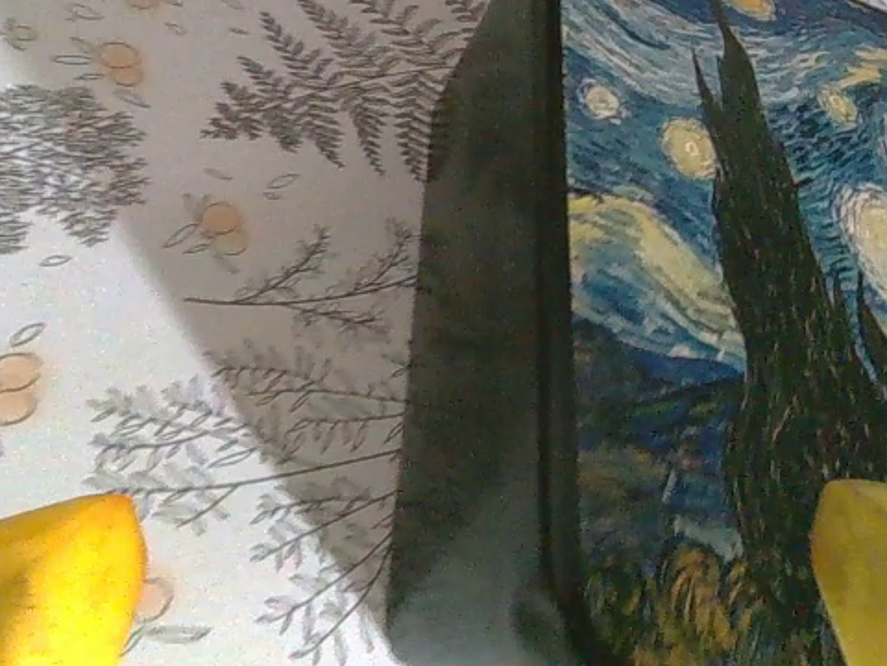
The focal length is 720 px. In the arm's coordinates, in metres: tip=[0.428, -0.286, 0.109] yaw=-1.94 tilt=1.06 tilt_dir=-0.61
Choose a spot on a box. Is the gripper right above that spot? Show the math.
Box: at (734, 258)
Where the gripper would land: (329, 603)
Error right in the image: about 0.055 m
Error up in the image: about 0.052 m
Image right, in the arm's axes = (cos(yaw), sin(yaw)) = (cos(-1.94), sin(-1.94)) = (-0.361, -0.933)
Image up, in the arm's axes = (-sin(yaw), cos(yaw)) = (0.933, -0.361)
Move = error right * image right + error up * image up = 0.055 * (-0.361, -0.933) + 0.052 * (0.933, -0.361) = (0.029, -0.070) m
Goal = tip + move = (0.428, -0.286) + (0.029, -0.070) = (0.457, -0.356) m
Distance to move = sqrt(0.029^2 + (-0.070)^2) = 0.076 m
Lined up (within 0.02 m)? 0.076 >= 0.02, so no
